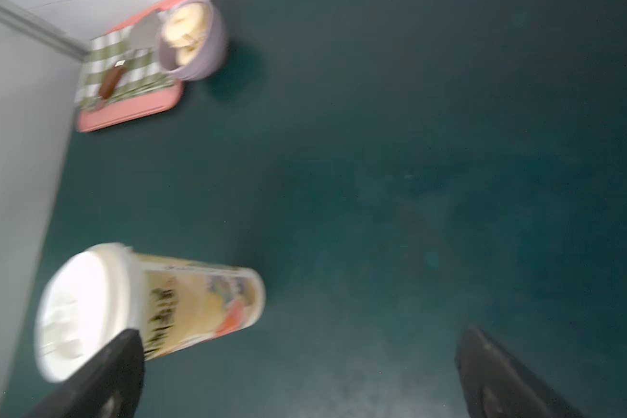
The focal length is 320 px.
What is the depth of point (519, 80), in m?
0.292
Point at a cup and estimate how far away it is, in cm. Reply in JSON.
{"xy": [184, 302], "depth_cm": 25.8}
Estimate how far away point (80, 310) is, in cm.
22.6
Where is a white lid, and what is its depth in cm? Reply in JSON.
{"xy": [91, 304], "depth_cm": 22.4}
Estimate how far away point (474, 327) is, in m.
0.260
